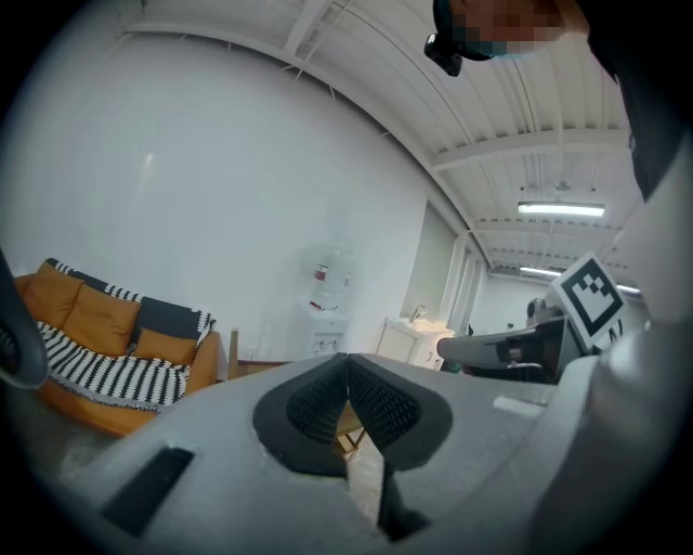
From the camera, how far is pixel column 402, row 341? (in centimetres) Roughly is fine. Leave out the unit.
160
what depth is pixel column 369, row 267 at
(in centimetres) Roughly is fine. Leave out the unit.
159
Does pixel column 314, row 343 lie farther from the camera than pixel column 425, row 237?
no
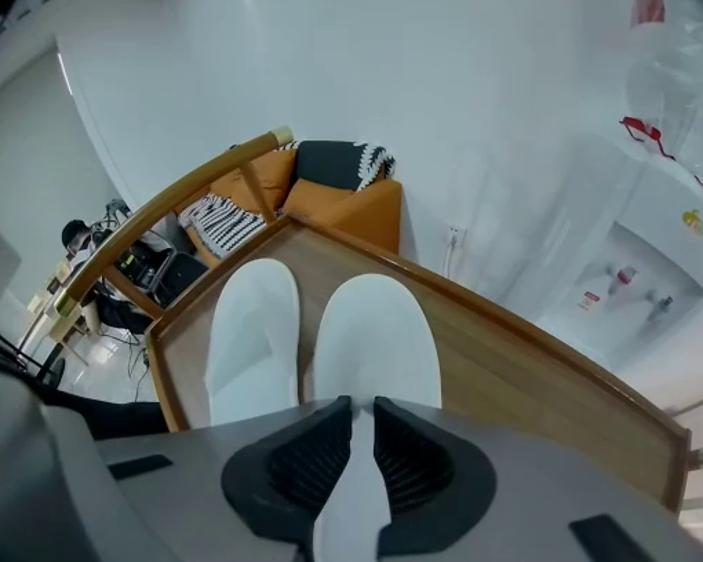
From the camera, how far is pixel column 499, row 142? (in centimetres) Roughly is fine. Leave out the unit.
43
what depth is pixel column 392, row 245 at
(in centimetres) Roughly is fine. Leave out the unit.
91
Does pixel column 422, row 262 lie farther from the camera than pixel column 463, row 186?
yes
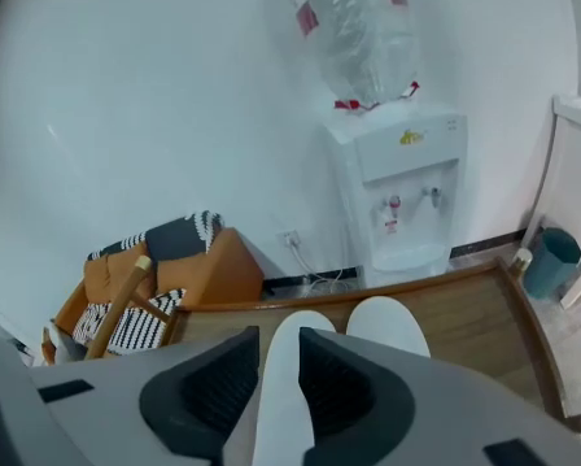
From the camera, how far is pixel column 206, row 95? (in centimetres) Roughly is fine. Leave out the unit.
56
what depth is pixel column 427, row 312 at
(in centimetres) Roughly is fine. Leave out the unit.
23
Does pixel column 139, row 327 lie farther from the camera than pixel column 298, row 152?
yes
